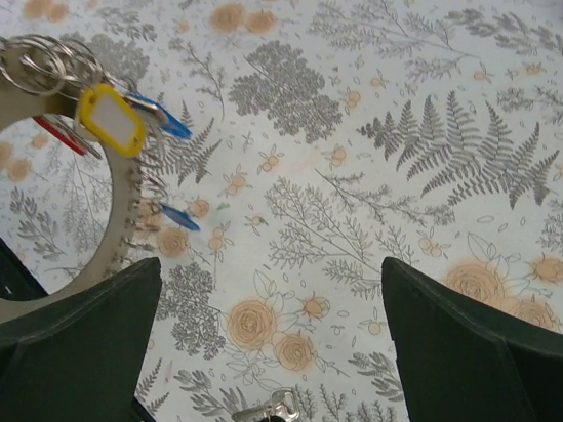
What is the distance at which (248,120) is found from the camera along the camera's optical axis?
0.39 metres

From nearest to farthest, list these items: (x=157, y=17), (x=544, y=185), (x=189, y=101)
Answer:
(x=544, y=185), (x=189, y=101), (x=157, y=17)

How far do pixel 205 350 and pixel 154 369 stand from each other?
4.8 centimetres

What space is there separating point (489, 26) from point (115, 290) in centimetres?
39.8

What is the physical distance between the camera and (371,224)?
13.09 inches

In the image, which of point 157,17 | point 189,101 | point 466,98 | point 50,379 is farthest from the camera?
point 157,17

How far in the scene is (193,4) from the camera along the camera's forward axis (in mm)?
459

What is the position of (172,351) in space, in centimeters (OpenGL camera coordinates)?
(-9.1, -11.8, -33.3)

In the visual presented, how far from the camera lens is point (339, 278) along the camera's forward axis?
32.4 cm

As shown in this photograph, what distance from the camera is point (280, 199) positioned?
35.7 cm

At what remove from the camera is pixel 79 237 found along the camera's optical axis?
1.281 feet

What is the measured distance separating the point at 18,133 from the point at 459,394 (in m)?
0.52

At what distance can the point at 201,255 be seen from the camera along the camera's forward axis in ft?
1.17

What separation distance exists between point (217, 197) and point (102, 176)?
0.13 m

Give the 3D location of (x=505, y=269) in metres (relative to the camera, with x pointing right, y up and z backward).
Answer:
(0.166, -0.044, -0.300)

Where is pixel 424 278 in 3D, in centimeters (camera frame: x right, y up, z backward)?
(4.2, -2.0, -11.9)

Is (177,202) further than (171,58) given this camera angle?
No

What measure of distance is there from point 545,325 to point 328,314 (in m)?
0.15

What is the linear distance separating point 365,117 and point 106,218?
10.46 inches

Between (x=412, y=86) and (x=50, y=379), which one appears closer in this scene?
(x=50, y=379)

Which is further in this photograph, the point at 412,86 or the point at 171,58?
the point at 171,58

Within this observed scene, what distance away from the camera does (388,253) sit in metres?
0.32

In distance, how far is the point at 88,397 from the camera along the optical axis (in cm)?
9.0
